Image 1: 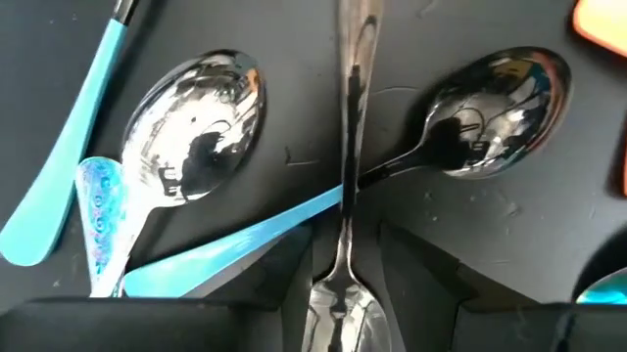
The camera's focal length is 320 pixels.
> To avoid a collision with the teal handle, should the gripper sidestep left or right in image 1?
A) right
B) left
A) right
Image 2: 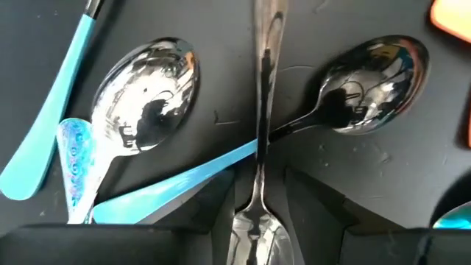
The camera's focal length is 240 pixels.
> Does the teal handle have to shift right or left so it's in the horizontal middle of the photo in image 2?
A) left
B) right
B) right
